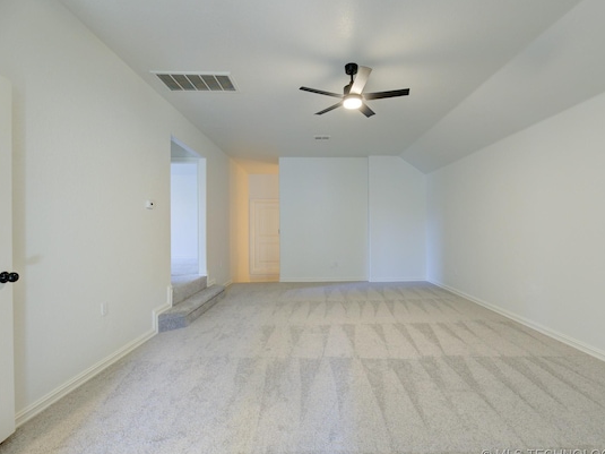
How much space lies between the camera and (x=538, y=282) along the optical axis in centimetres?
292

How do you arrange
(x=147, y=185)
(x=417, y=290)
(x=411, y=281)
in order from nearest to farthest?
(x=147, y=185), (x=417, y=290), (x=411, y=281)

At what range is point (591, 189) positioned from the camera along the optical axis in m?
2.34

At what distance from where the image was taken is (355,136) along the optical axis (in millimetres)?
4689

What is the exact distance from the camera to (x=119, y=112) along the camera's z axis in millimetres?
2701

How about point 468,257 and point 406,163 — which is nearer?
point 468,257

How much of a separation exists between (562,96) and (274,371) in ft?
11.8

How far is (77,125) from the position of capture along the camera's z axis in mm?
2229

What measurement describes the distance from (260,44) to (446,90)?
206 cm

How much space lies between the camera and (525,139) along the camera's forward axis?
3135 millimetres

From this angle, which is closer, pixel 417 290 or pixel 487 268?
pixel 487 268

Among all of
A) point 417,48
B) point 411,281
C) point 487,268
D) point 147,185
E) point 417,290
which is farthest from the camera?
point 411,281

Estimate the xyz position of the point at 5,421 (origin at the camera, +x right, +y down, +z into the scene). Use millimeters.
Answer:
(-1602, 1057, 1606)

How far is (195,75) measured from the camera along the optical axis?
289cm

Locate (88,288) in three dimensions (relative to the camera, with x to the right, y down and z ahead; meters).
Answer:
(-1.67, 0.48, 2.30)

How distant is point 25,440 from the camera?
162cm

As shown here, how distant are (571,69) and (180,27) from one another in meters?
3.21

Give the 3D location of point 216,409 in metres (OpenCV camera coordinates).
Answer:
(-0.55, 1.18, 1.81)

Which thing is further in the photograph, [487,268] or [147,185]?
[487,268]

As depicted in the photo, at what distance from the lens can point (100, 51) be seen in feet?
8.08

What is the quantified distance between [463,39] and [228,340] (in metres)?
3.50

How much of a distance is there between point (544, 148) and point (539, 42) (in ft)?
4.03

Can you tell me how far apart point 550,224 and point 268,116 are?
3635mm
